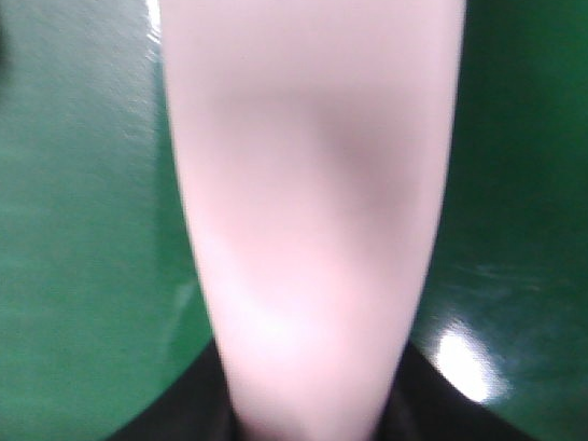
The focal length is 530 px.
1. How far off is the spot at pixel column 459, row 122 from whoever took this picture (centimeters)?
16.3 cm
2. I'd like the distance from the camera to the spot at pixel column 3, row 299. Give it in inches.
7.8 in
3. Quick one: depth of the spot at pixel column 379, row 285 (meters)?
0.082 m
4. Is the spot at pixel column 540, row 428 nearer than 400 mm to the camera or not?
yes
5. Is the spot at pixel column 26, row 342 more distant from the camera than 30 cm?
no
